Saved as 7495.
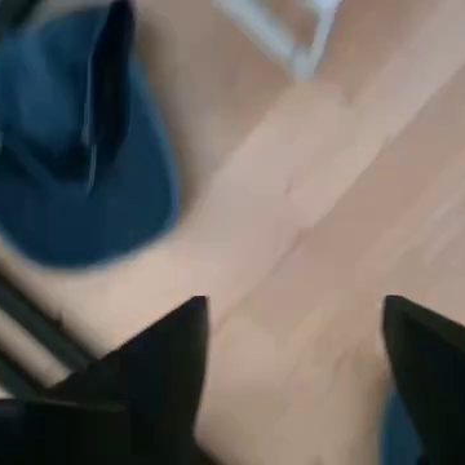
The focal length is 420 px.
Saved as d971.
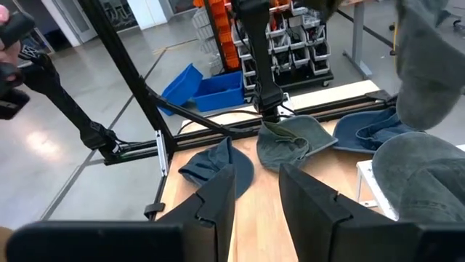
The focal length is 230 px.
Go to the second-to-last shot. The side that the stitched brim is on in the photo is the left.
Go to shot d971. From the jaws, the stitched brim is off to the right as seen in the photo.
